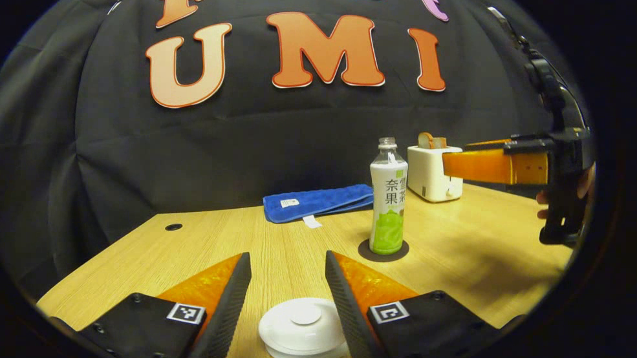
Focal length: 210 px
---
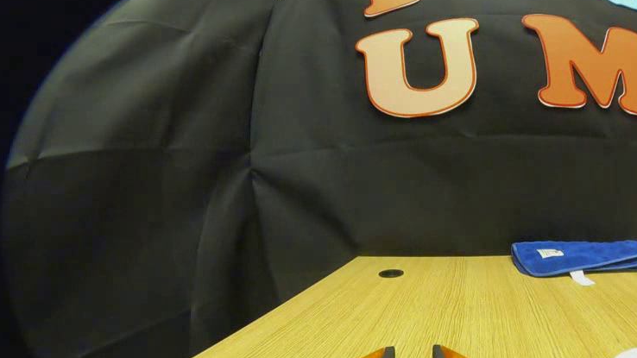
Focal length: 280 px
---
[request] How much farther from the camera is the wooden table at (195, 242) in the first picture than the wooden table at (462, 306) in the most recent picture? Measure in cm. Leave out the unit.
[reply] 6.8
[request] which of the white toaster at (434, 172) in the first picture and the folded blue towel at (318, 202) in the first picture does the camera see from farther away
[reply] folded blue towel
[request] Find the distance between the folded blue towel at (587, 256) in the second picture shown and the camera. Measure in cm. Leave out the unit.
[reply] 32.9
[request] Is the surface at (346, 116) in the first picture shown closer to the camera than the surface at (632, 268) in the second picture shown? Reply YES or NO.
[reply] NO
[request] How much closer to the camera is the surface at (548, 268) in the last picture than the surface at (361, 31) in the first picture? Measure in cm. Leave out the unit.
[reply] 14.6
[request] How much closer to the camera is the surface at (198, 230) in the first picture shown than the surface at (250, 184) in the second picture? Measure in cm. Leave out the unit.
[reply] 23.8
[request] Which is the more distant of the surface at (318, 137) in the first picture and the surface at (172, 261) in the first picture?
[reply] surface at (318, 137) in the first picture
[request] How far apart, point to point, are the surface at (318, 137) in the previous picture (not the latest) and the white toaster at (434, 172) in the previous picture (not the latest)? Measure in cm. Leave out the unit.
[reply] 35.4
